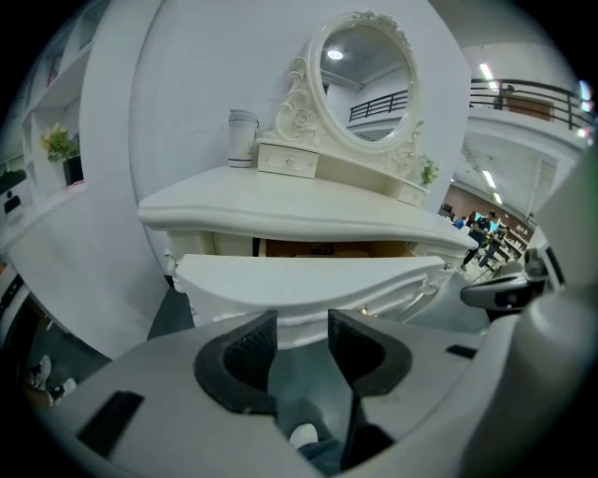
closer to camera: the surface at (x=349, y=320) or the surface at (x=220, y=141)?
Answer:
surface at (x=349, y=320)
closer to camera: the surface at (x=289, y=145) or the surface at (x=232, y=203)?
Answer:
surface at (x=232, y=203)
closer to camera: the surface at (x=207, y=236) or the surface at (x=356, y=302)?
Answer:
surface at (x=356, y=302)
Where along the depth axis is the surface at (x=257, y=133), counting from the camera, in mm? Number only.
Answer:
401
